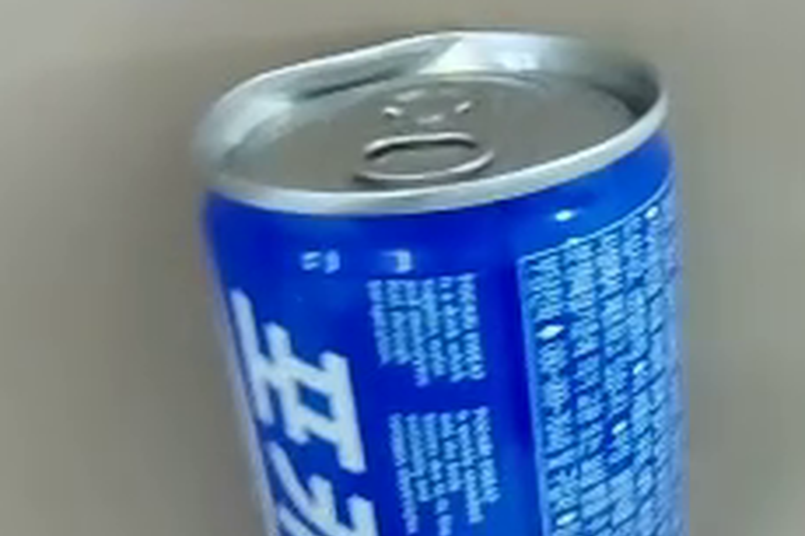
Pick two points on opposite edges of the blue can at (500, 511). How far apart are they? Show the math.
True size ≈ 4.9 cm
Edges: (266, 527), (685, 500)
Size in pixels = sqrt((685 - 266)^2 + (527 - 500)^2) = 420 px
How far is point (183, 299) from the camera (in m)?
0.16
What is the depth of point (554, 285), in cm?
12.2
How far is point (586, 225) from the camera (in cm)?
12.2
